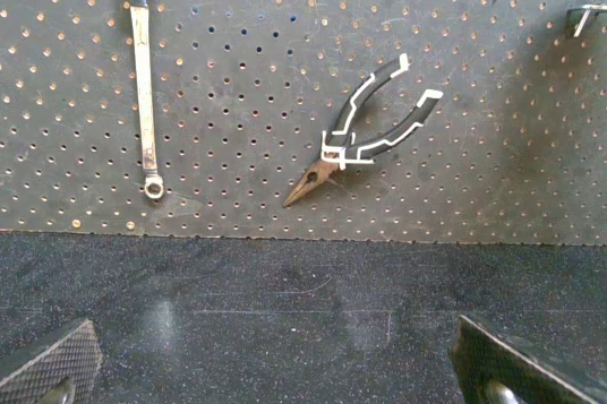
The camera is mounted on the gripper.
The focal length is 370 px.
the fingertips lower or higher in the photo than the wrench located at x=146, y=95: Lower.
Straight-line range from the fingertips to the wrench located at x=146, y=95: 10.3 in.
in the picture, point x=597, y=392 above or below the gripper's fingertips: Below.
